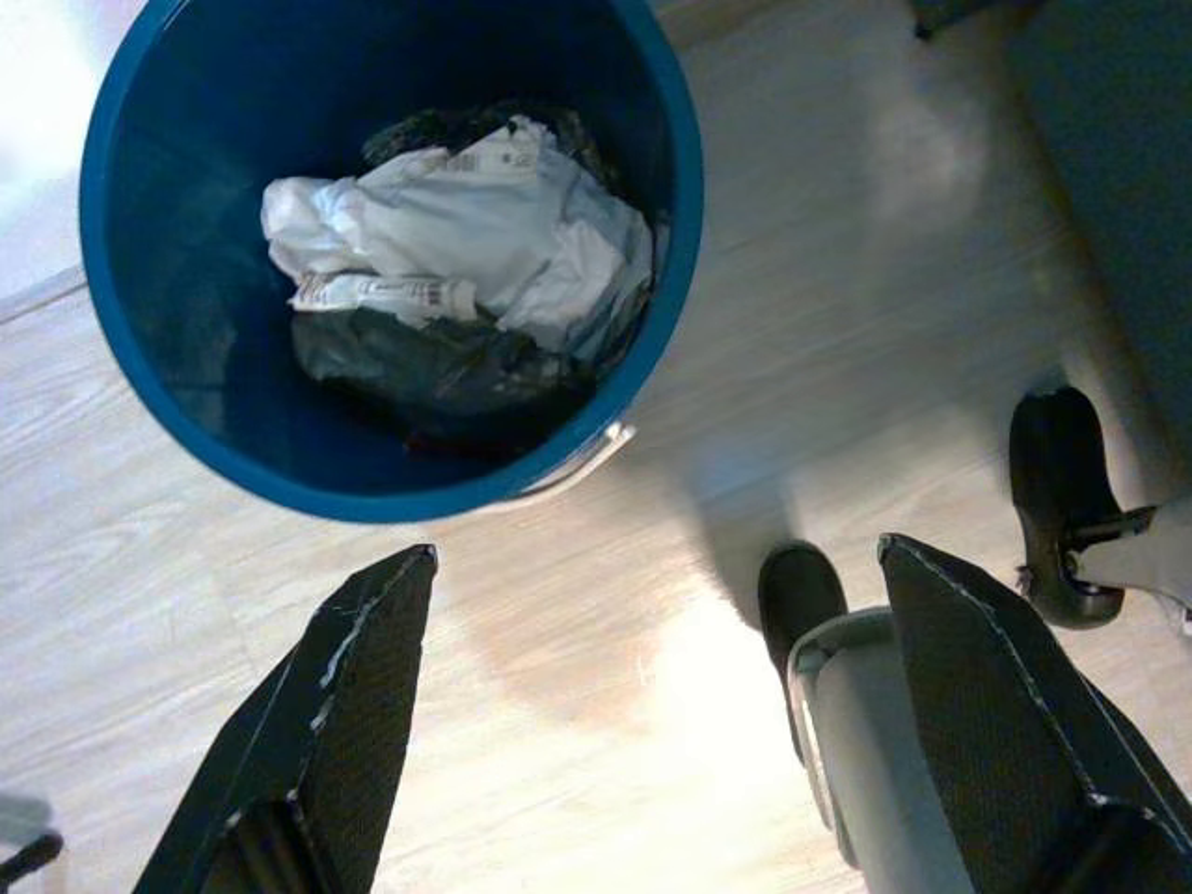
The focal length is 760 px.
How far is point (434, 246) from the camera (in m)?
0.48
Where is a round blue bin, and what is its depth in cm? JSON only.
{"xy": [172, 421], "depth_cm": 36.8}
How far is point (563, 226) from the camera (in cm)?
48.3
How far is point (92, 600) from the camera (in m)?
0.70
